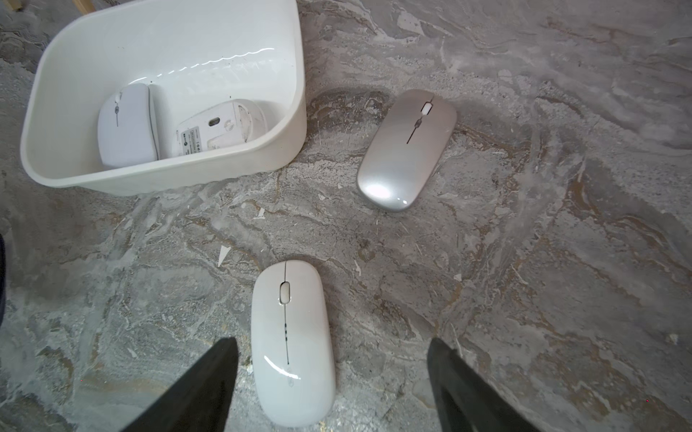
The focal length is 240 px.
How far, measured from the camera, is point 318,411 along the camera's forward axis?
17.1 centimetres

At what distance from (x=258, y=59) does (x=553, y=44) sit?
0.301 metres

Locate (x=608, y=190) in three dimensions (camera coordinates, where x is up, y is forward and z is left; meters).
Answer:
(0.017, 0.199, -0.228)

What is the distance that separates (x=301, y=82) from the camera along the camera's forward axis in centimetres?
18.3

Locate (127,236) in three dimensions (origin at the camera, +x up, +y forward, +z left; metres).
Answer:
(-0.022, 0.246, 0.208)

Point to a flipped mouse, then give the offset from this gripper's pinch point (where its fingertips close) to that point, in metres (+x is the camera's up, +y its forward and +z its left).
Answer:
[221,126], offset (0.123, 0.123, 0.101)

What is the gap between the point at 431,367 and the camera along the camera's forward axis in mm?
93

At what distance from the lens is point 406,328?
195 millimetres

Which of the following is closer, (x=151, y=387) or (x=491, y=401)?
(x=491, y=401)

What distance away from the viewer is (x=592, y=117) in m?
0.214

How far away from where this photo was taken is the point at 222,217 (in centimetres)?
23.7

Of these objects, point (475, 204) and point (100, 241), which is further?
point (100, 241)

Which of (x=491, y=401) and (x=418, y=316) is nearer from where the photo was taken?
(x=491, y=401)

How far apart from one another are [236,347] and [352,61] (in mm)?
267

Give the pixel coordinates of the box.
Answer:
(169, 175)

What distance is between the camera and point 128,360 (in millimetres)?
216

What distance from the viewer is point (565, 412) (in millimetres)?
170

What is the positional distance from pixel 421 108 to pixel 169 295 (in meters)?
0.278

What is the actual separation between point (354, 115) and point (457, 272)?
0.167 metres
